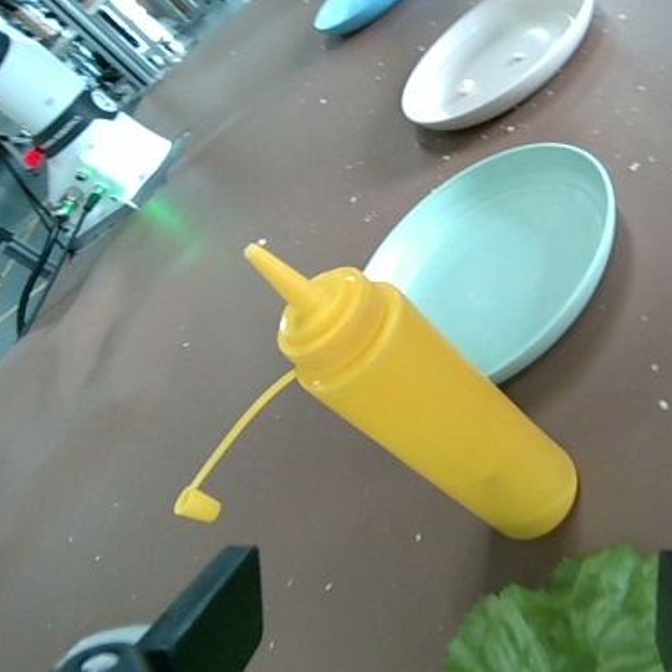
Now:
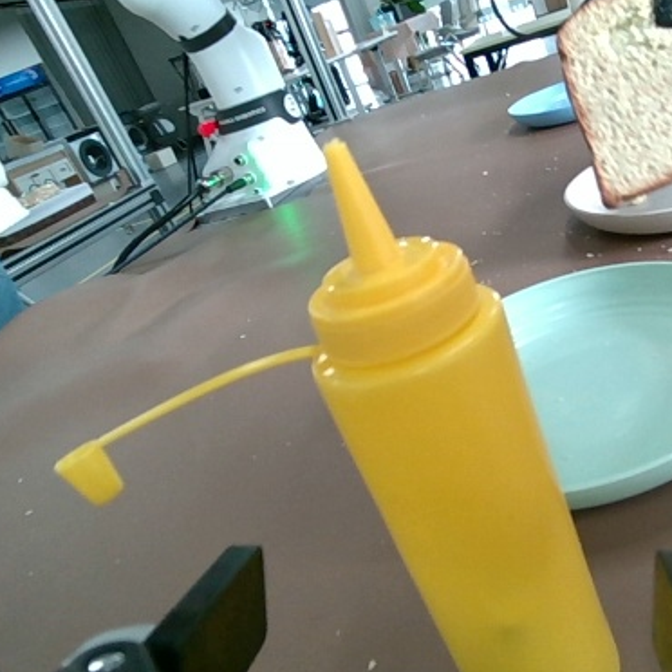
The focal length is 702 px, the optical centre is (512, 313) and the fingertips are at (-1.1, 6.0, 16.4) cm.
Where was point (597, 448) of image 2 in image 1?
[508, 325]
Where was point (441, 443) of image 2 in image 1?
[402, 393]
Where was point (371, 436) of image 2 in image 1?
[357, 407]
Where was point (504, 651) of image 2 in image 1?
[496, 489]
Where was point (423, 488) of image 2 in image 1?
[404, 422]
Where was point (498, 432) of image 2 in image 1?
[434, 370]
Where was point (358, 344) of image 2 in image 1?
[326, 360]
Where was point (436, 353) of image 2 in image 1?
[376, 342]
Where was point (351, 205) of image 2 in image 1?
[271, 270]
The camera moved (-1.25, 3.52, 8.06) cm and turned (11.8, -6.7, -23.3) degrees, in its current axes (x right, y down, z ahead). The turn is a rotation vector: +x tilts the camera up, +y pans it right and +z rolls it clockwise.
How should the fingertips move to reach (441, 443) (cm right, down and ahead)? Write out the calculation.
Same point in image 1: (402, 393)
Lens distortion: small
Without the rotation = (402, 393) rotated by (-11.8, 6.7, 23.3) degrees = (428, 503)
Shift in y = 503 − 443 = 60 px
Pixels from centre = 503 − 313 = 190 px
Depth = (focal length × move down − pixels from centre × move ahead) / shift = (702 × 3.52 − 190 × 8.06) / 60 = (2471.04 − 1531.4) / 60 = 939.64 / 60 = 15.7 cm
Right of the camera = (x − centre x) × depth / focal length = (441 − 512) × 15.7 / 702 = -1.6 cm
Down from the camera = (y − centre y) × depth / focal length = (443 − 313) × 15.7 / 702 = 2.9 cm
From the fingertips = (right, down, depth) − fingertips = (-1.6, 2.9, 15.7) − (-1.1, 6.0, 16.4) = (-0.5, -3.1, -0.7) cm
Is that point where the fingertips would close? no
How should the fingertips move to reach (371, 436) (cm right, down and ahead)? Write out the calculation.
Same point in image 1: (357, 407)
Lens distortion: small
Without the rotation = (357, 407) rotated by (-11.8, 6.7, 23.3) degrees = (381, 497)
Shift in y = 497 − 436 = 61 px
Pixels from centre = 497 − 313 = 184 px
Depth = (focal length × move down − pixels from centre × move ahead) / shift = (702 × 3.52 − 184 × 8.06) / 61 = (2471.04 − 1483.04) / 61 = 988 / 61 = 16.2 cm
Right of the camera = (x − centre x) × depth / focal length = (371 − 512) × 16.2 / 702 = -3.3 cm
Down from the camera = (y − centre y) × depth / focal length = (436 − 313) × 16.2 / 702 = 2.8 cm
From the fingertips = (right, down, depth) − fingertips = (-3.3, 2.8, 16.2) − (-1.1, 6.0, 16.4) = (-2.2, -3.2, -0.2) cm
Is that point where the fingertips would close? no
